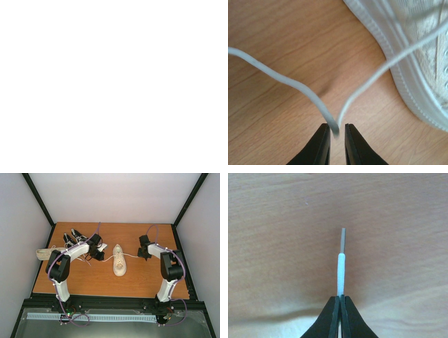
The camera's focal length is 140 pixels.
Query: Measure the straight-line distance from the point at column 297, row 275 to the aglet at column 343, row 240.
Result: 1.8 inches
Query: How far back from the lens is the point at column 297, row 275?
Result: 4.1 inches
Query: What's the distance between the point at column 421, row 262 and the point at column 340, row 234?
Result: 2.7 inches
